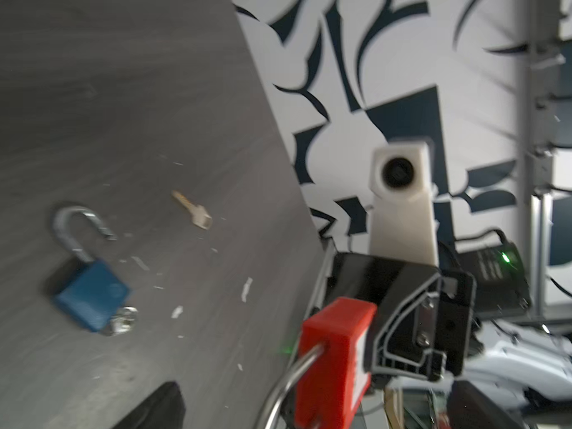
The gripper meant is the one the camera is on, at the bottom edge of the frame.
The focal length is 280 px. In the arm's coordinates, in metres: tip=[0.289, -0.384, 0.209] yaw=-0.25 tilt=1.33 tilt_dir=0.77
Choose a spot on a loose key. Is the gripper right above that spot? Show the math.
Loose key: pixel (194, 212)
Going straight down, the gripper lands at: (15, 407)
Offset right in the picture ≈ 0.084 m
Offset up in the picture ≈ 0.176 m
Picture right, in the arm's axes = (cos(yaw), sin(yaw)) = (cos(-0.25), sin(-0.25)) = (0.969, -0.247)
Picture up, in the arm's axes = (-sin(yaw), cos(yaw)) = (0.247, 0.969)
Move = offset right × picture right + offset up × picture up = 0.084 × (0.969, -0.247) + 0.176 × (0.247, 0.969) = (0.125, 0.150) m
New position = tip + move = (0.289, -0.384) + (0.125, 0.150) = (0.414, -0.234) m
Distance to move = √(0.125² + 0.150²) = 0.195 m
Lined up (within 0.02 m)? 0.195 ≥ 0.02, so no
